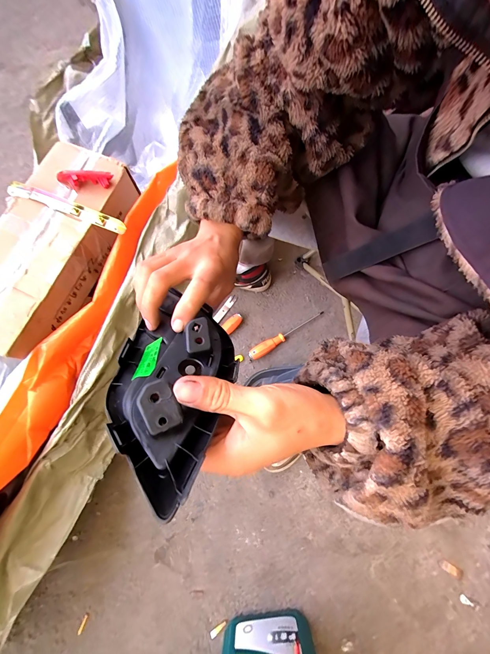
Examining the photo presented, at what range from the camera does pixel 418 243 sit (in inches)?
13.32

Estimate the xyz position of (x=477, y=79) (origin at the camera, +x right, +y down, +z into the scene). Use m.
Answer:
(0.166, -0.175, 0.190)

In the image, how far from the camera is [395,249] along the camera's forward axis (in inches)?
13.89

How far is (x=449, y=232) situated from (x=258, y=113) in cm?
24.4

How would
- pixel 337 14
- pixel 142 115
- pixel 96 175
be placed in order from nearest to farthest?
pixel 337 14 → pixel 96 175 → pixel 142 115

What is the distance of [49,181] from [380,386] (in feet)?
2.747

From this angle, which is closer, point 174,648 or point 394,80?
point 394,80

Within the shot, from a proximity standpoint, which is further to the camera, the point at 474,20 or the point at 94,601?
the point at 94,601

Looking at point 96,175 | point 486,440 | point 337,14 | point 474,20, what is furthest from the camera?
point 96,175

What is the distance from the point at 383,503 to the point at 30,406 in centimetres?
69.2

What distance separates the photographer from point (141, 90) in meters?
0.836

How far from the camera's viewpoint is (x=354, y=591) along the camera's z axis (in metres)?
0.634

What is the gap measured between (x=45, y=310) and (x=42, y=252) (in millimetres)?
133

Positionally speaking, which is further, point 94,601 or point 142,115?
point 142,115

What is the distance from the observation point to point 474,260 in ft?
0.573

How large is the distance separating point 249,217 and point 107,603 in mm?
922

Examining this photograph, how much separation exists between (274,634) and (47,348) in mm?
770

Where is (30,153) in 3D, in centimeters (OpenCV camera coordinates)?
(-74.6, -60.2, 92.9)

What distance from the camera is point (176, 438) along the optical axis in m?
0.173

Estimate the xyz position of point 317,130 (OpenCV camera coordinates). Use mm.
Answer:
(83, -226, 307)

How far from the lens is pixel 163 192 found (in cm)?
70.0

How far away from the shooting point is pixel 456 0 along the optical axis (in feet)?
0.436

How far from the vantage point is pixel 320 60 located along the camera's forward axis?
238 mm
